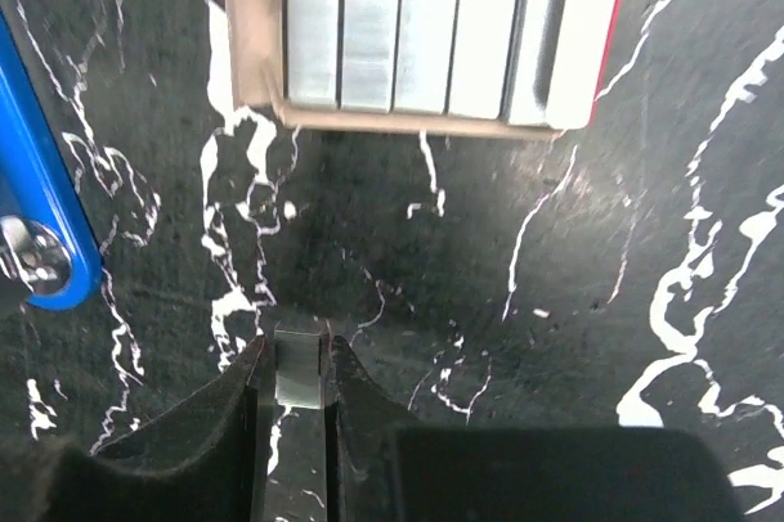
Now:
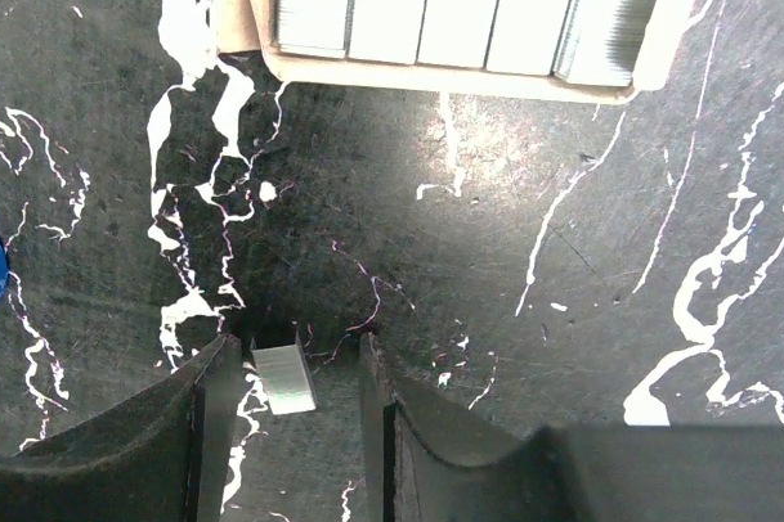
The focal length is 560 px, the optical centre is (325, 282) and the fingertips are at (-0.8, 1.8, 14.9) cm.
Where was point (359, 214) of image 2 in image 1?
[362, 228]
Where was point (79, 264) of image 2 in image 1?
[152, 264]
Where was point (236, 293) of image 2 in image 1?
[269, 292]
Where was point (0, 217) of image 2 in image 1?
[98, 228]
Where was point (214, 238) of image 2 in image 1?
[251, 246]
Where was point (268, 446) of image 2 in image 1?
[299, 427]
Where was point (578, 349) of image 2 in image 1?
[565, 353]
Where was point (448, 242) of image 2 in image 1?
[437, 253]
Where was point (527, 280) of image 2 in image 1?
[509, 288]
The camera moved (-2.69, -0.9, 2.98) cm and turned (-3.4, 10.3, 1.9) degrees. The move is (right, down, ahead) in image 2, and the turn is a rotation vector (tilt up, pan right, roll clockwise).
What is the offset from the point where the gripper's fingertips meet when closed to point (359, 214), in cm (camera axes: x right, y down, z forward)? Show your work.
Match in image 1: (362, 228)
Lens distortion: small
Without the rotation = (362, 228) rotated by (3.4, -10.3, -1.9) degrees = (258, 194)
Disparity in x = 258 - 359 = -101 px
Pixels from centre = 258 - 325 = -67 px
Depth = (focal length * move right - pixels from centre * move ahead) / disparity = (560 * (-2.69) - (-67) * 2.98) / (-101) = (-1506.4 - (-199.66)) / (-101) = -1306.74 / (-101) = 12.9 cm
Right of the camera = (x - centre x) * depth / focal length = (359 - 325) * 12.9 / 560 = 0.8 cm
Down from the camera = (y - centre y) * depth / focal length = (214 - 282) * 12.9 / 560 = -1.6 cm
Offset = (right, down, depth) - fingertips = (0.8, -1.6, 12.9) - (-0.8, 1.8, 14.9) = (1.6, -3.4, -2.0) cm
Would the fingertips close on that exact spot? no
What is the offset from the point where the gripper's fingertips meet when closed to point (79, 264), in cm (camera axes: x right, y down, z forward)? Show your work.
Match in image 1: (152, 264)
Lens distortion: small
Without the rotation = (152, 264) rotated by (3.4, -10.3, -1.9) degrees = (32, 236)
Disparity in x = 32 - 79 = -47 px
Pixels from centre = 32 - 325 = -293 px
Depth = (focal length * move right - pixels from centre * move ahead) / disparity = (560 * (-2.69) - (-293) * 2.98) / (-47) = (-1506.4 - (-873.14)) / (-47) = -633.26 / (-47) = 13.5 cm
Right of the camera = (x - centre x) * depth / focal length = (79 - 325) * 13.5 / 560 = -5.9 cm
Down from the camera = (y - centre y) * depth / focal length = (264 - 282) * 13.5 / 560 = -0.4 cm
Offset = (right, down, depth) - fingertips = (-5.9, -0.4, 13.5) - (-0.8, 1.8, 14.9) = (-5.1, -2.2, -1.4) cm
Would the fingertips close on that exact spot? no
